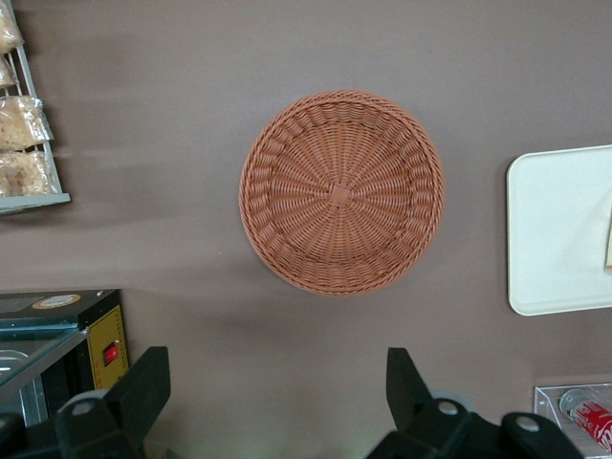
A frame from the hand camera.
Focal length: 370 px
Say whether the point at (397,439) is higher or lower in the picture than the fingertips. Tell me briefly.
The point at (397,439) is lower in the picture.
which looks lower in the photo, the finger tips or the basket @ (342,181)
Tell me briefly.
The finger tips are lower in the photo.
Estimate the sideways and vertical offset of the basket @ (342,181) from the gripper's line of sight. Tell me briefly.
6.7 cm to the right and 6.5 cm up.
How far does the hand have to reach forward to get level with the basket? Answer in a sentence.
That'd be 42.3 cm.
